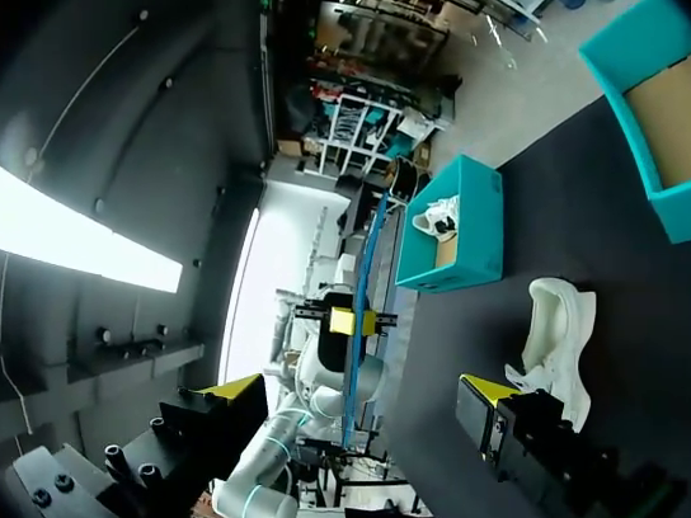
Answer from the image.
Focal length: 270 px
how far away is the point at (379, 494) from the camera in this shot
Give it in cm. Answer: The point at (379, 494) sits about 219.1 cm away.
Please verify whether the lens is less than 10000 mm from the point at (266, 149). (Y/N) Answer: Y.
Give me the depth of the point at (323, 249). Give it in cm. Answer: Approximately 491.7 cm.
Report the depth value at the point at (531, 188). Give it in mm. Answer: Somewhere near 486 mm.
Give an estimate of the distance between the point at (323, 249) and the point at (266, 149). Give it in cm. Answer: That's roughly 235.9 cm.
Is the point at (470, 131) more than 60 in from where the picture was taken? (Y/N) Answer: Y.
